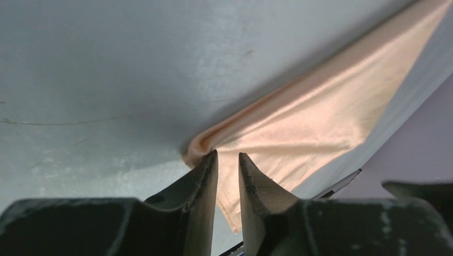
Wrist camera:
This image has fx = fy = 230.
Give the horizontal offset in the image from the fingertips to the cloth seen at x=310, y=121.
right: 8 centimeters

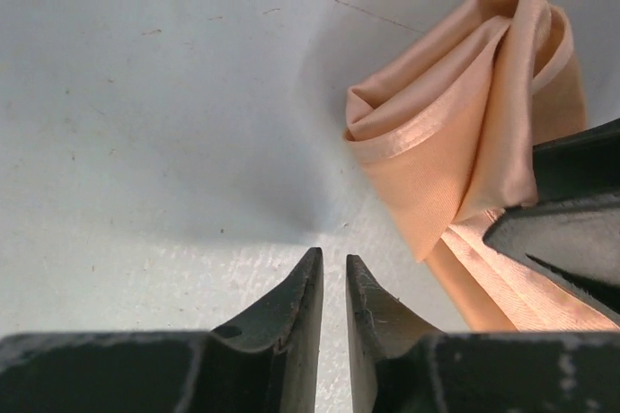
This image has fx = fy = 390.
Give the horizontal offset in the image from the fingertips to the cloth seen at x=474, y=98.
right: 5 centimeters

